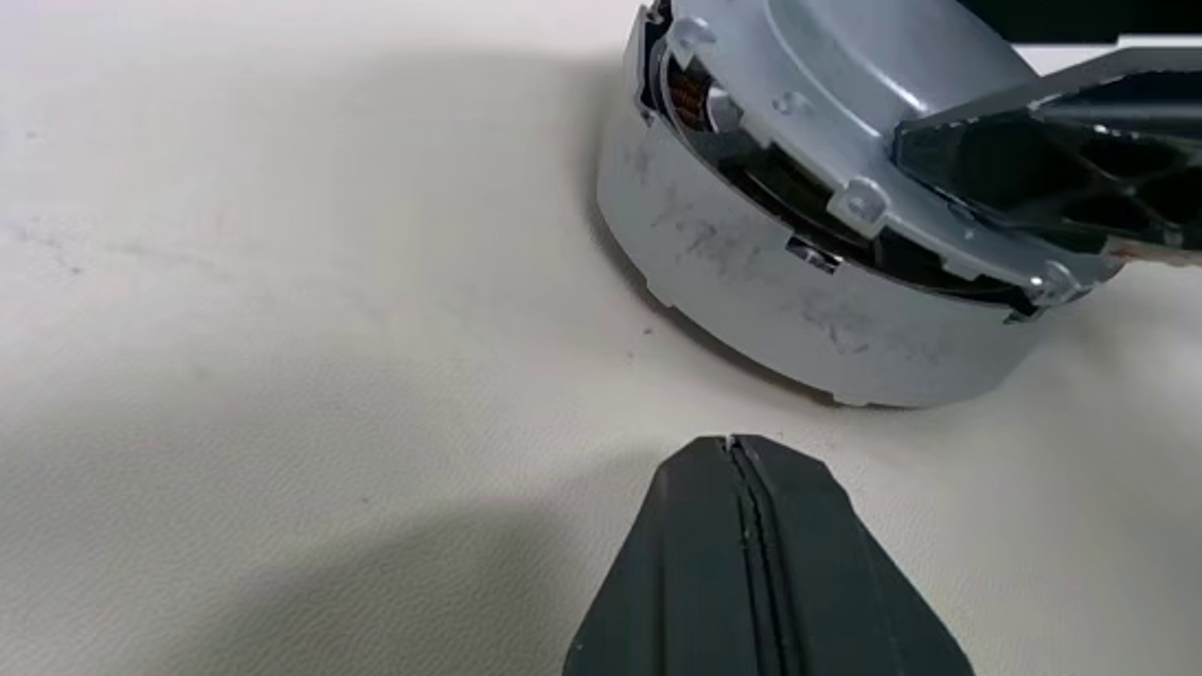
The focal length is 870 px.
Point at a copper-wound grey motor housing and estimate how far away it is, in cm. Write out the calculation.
Position in the image: (757, 203)
Edges: (628, 53), (1077, 298)
Apparent span = √((1077 − 628)² + (298 − 53)²) = 511 px
True span ≈ 7.8 cm
Distance from the camera = focal length × true span ÷ apparent span = 870 × 7.8 ÷ 511 = 13.3 cm
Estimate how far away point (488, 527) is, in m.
0.108
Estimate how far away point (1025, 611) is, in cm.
12.9
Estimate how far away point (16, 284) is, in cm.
10.7
